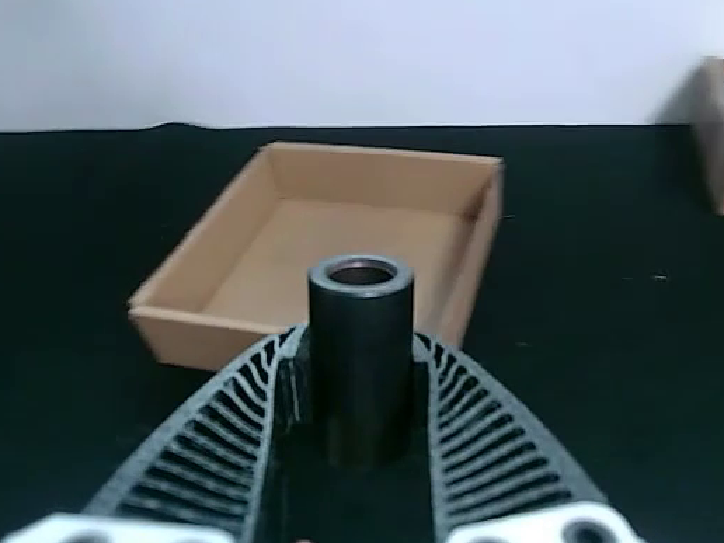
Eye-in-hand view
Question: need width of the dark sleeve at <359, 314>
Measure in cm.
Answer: 1.9 centimetres

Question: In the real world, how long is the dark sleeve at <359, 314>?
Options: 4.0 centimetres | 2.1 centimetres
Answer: 4.0 centimetres

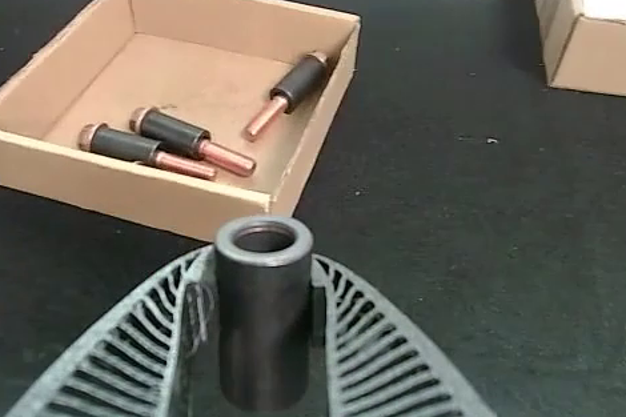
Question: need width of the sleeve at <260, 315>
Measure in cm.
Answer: 1.8 centimetres

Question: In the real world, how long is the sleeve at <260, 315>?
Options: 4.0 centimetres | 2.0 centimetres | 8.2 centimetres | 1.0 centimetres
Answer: 4.0 centimetres

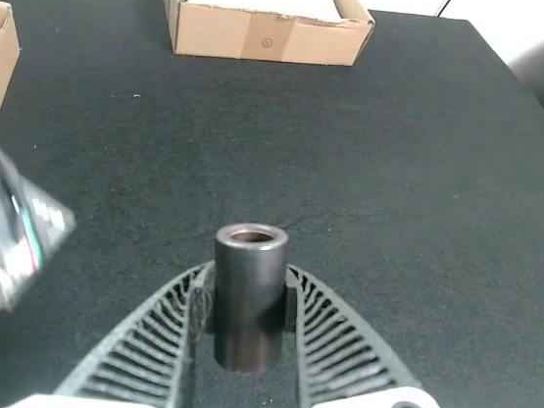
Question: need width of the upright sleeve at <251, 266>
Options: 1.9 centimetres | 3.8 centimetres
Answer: 1.9 centimetres

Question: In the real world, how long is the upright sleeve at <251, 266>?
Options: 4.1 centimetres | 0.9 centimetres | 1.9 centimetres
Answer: 4.1 centimetres

